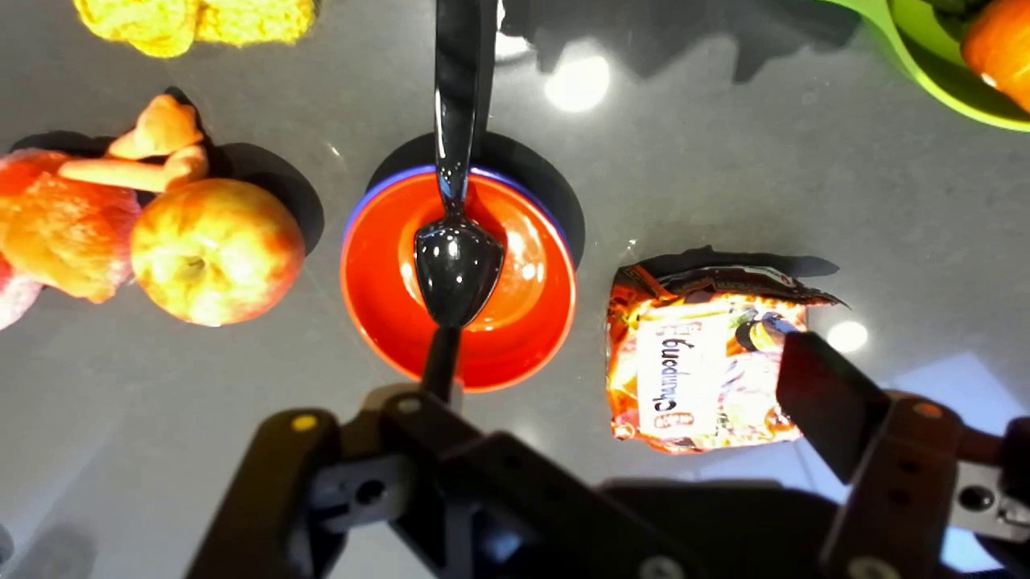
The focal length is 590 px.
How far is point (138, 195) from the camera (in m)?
0.385
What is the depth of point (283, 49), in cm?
32.8
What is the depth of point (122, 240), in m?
0.353
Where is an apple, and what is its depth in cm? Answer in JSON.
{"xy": [218, 249], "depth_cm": 31.4}
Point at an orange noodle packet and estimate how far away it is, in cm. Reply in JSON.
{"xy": [684, 386], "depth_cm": 39.8}
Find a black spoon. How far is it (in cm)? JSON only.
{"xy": [458, 265], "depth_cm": 35.1}
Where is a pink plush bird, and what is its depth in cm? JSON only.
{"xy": [65, 225], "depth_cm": 33.2}
